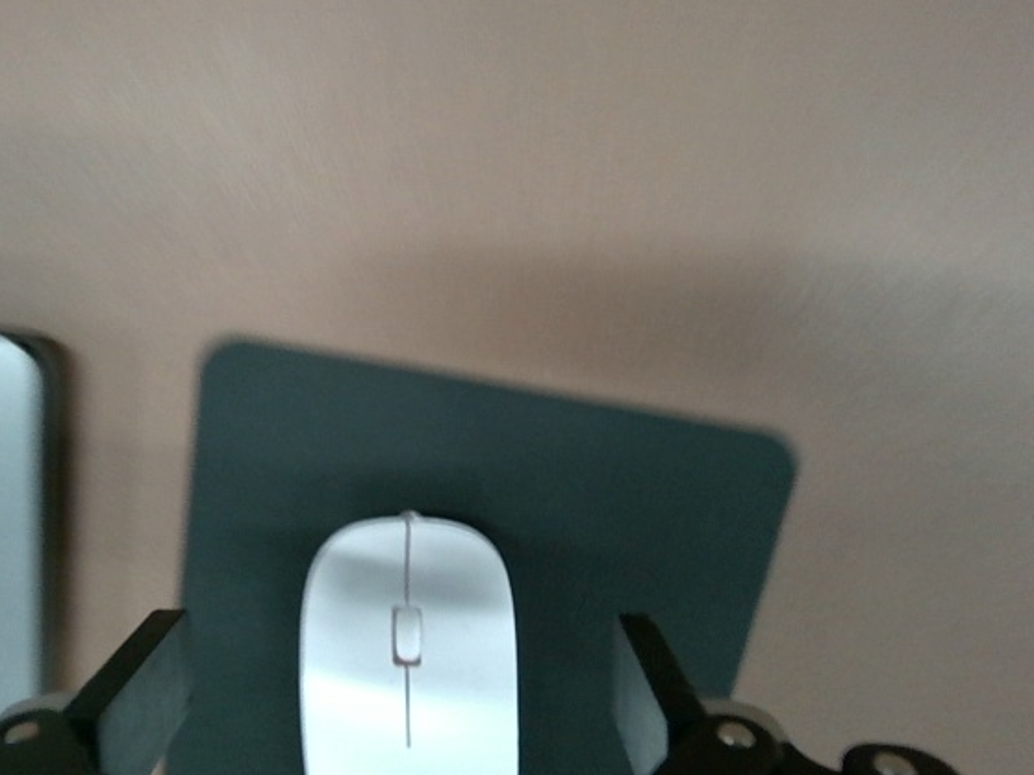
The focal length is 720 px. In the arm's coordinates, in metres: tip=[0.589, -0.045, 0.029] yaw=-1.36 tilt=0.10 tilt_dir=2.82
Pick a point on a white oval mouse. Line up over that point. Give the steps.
White oval mouse: pixel (410, 714)
Spot straight below the gripper: (409, 615)
Offset right in the image ~ 0.000 m
Offset up in the image ~ -0.025 m
Image right, in the arm's axes = (cos(yaw), sin(yaw)) = (cos(-1.36), sin(-1.36)) = (0.209, -0.978)
Image up, in the arm's axes = (-sin(yaw), cos(yaw)) = (0.978, 0.209)
Move = offset right * image right + offset up * image up = 0.000 * (0.209, -0.978) + (-0.025) * (0.978, 0.209) = (-0.024, -0.005) m
Goal = tip + move = (0.589, -0.045) + (-0.024, -0.005) = (0.565, -0.050) m
Distance to move = sqrt((-0.024)**2 + (-0.005)**2) = 0.025 m
Lined up before the move (within 0.02 m)? 0.025 >= 0.02, so no
